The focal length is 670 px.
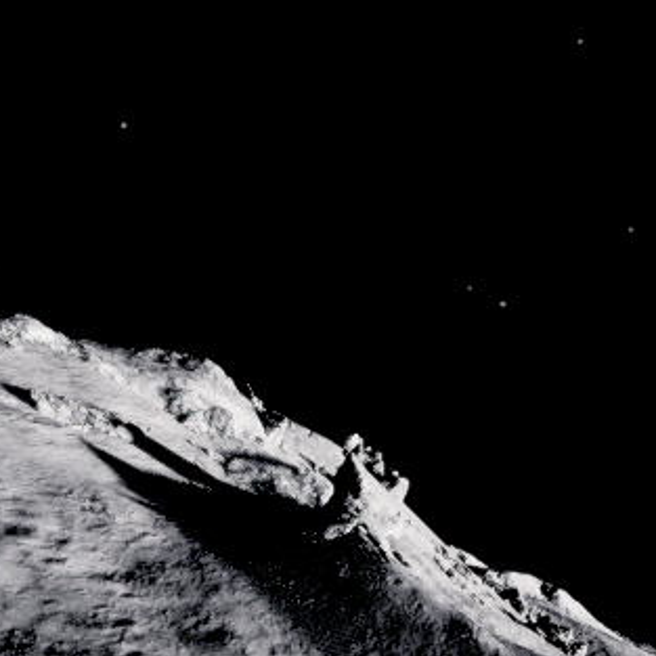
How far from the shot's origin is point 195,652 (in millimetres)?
13912

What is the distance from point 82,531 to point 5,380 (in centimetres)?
1429

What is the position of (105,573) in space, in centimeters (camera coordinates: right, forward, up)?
(-582, 1646, -647)

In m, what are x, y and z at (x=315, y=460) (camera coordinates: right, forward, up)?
(-1.33, 57.06, -11.70)

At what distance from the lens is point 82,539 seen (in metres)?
18.1

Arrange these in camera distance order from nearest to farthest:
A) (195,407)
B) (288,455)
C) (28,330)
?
1. (28,330)
2. (195,407)
3. (288,455)

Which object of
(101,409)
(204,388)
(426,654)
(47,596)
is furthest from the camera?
(204,388)

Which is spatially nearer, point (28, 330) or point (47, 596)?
point (47, 596)

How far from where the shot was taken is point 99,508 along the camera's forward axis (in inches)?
852

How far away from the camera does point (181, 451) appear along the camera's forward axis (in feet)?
117

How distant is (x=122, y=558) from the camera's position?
59.9 ft

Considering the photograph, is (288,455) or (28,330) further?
(288,455)

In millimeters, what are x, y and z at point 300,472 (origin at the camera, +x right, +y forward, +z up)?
(-1847, 40811, -9172)

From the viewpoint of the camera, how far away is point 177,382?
45843 millimetres

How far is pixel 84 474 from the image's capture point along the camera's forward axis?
79.1ft

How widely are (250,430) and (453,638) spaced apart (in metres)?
29.2

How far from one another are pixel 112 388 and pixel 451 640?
27.3 metres

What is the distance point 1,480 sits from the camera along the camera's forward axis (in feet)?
63.4

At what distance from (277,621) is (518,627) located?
67.4 feet

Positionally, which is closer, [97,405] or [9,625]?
[9,625]

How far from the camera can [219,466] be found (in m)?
37.4

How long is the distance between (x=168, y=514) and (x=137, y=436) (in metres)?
9.27

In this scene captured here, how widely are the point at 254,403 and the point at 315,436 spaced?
18.8 meters
